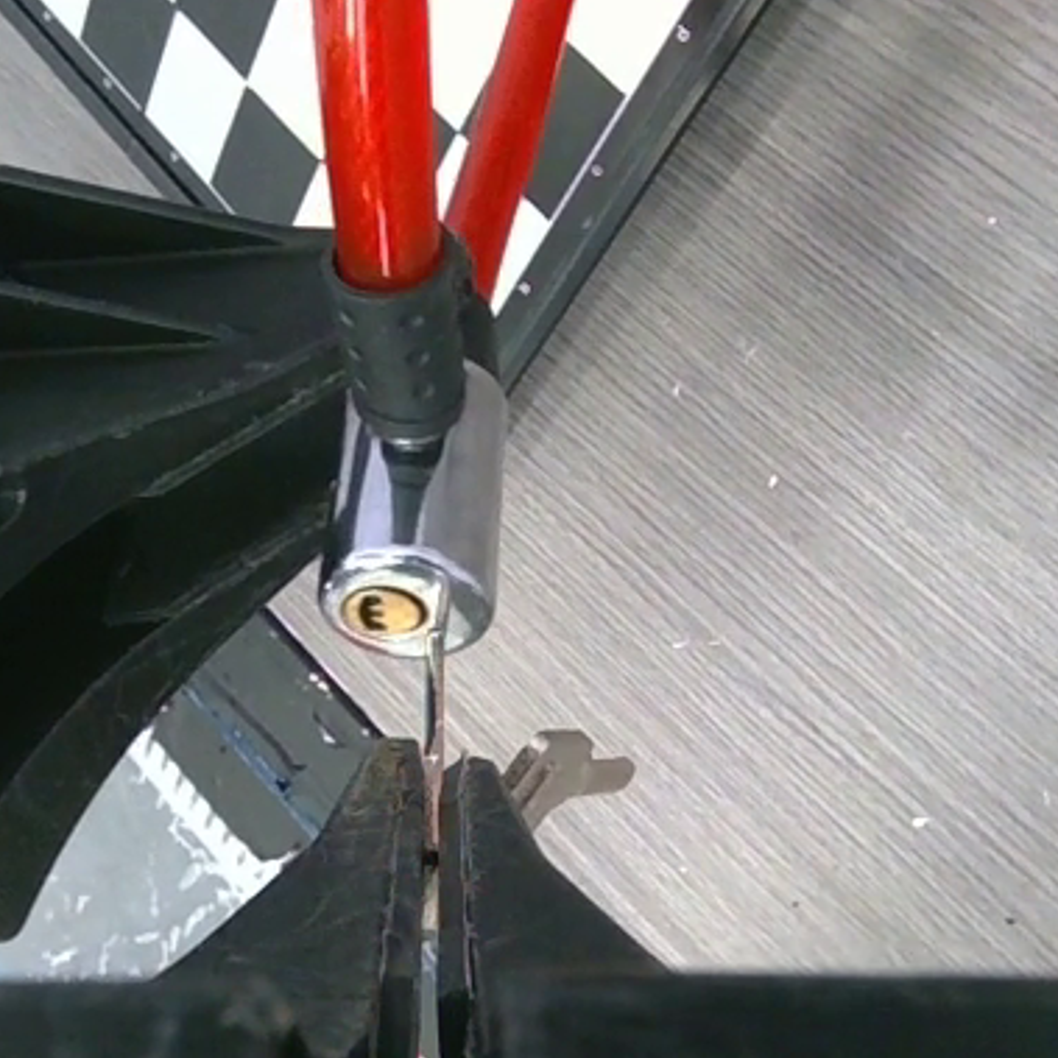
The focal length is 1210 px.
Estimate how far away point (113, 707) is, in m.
0.190
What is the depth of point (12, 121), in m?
0.455
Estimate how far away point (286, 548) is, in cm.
19.4
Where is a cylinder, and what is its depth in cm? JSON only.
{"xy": [417, 503], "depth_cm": 16.2}
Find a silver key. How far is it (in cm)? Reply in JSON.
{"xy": [556, 769], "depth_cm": 15.7}
